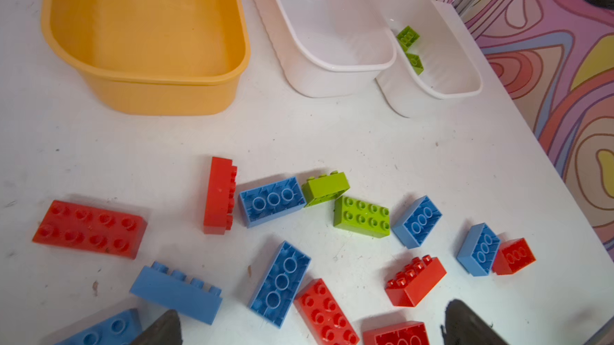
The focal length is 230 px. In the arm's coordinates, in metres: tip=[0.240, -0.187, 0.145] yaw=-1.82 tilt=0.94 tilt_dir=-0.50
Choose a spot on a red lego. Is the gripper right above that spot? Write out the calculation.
Red lego: pixel (75, 226)
Where the gripper would land: (241, 316)
Error right in the image ≈ -0.137 m
Error up in the image ≈ 0.061 m
Image right, in the arm's axes = (cos(yaw), sin(yaw)) = (cos(-1.82), sin(-1.82)) = (-0.247, -0.969)
Image up, in the arm's axes = (-sin(yaw), cos(yaw)) = (0.969, -0.247)
Move = error right × image right + error up × image up = -0.137 × (-0.247, -0.969) + 0.061 × (0.969, -0.247) = (0.093, 0.118) m
Target = tip + move = (0.240, -0.187) + (0.093, 0.118) = (0.333, -0.069) m
Length of the move = √(0.093² + 0.118²) = 0.150 m
Lined up (within 0.02 m)? 0.150 ≥ 0.02, so no
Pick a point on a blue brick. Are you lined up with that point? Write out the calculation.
Blue brick: pixel (271, 301)
Where the gripper would land: (241, 316)
Error right in the image ≈ 0.024 m
Error up in the image ≈ 0.011 m
Image right, in the arm's axes = (cos(yaw), sin(yaw)) = (cos(-1.82), sin(-1.82)) = (-0.247, -0.969)
Image up, in the arm's axes = (-sin(yaw), cos(yaw)) = (0.969, -0.247)
Move = error right × image right + error up × image up = 0.024 × (-0.247, -0.969) + 0.011 × (0.969, -0.247) = (0.005, -0.026) m
Target = tip + move = (0.240, -0.187) + (0.005, -0.026) = (0.245, -0.213) m
Length of the move = √(0.005² + (-0.026)²) = 0.026 m
Lined up (within 0.02 m)? 0.026 ≥ 0.02, so no
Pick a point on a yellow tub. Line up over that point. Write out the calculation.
Yellow tub: pixel (156, 46)
Where the gripper would land: (241, 316)
Error right in the image ≈ -0.127 m
Error up in the image ≈ 0.274 m
Image right, in the arm's axes = (cos(yaw), sin(yaw)) = (cos(-1.82), sin(-1.82)) = (-0.247, -0.969)
Image up, in the arm's axes = (-sin(yaw), cos(yaw)) = (0.969, -0.247)
Move = error right × image right + error up × image up = -0.127 × (-0.247, -0.969) + 0.274 × (0.969, -0.247) = (0.297, 0.055) m
Target = tip + move = (0.240, -0.187) + (0.297, 0.055) = (0.537, -0.132) m
Length of the move = √(0.297² + 0.055²) = 0.302 m
Already lined up (within 0.02 m)? 0.302 ≥ 0.02, so no
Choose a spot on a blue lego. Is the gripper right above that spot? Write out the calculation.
Blue lego: pixel (269, 201)
Where the gripper would land: (241, 316)
Error right in the image ≈ 0.016 m
Error up in the image ≈ 0.097 m
Image right, in the arm's axes = (cos(yaw), sin(yaw)) = (cos(-1.82), sin(-1.82)) = (-0.247, -0.969)
Image up, in the arm's axes = (-sin(yaw), cos(yaw)) = (0.969, -0.247)
Move = error right × image right + error up × image up = 0.016 × (-0.247, -0.969) + 0.097 × (0.969, -0.247) = (0.090, -0.039) m
Target = tip + move = (0.240, -0.187) + (0.090, -0.039) = (0.330, -0.226) m
Length of the move = √(0.090² + (-0.039)²) = 0.098 m
Lined up (within 0.02 m)? 0.098 ≥ 0.02, so no
